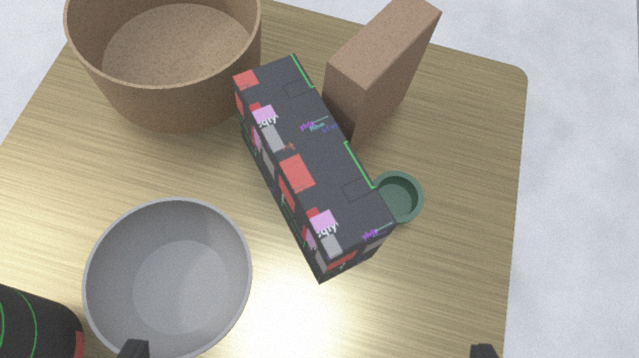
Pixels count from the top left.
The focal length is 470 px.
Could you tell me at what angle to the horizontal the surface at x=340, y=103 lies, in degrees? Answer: about 90 degrees
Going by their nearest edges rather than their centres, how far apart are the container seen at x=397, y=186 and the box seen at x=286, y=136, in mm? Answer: about 13 millimetres
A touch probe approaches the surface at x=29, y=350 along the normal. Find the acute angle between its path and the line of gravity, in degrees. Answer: about 90 degrees
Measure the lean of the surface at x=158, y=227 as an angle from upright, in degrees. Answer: about 31 degrees
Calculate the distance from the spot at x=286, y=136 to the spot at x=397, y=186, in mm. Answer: about 98 millimetres
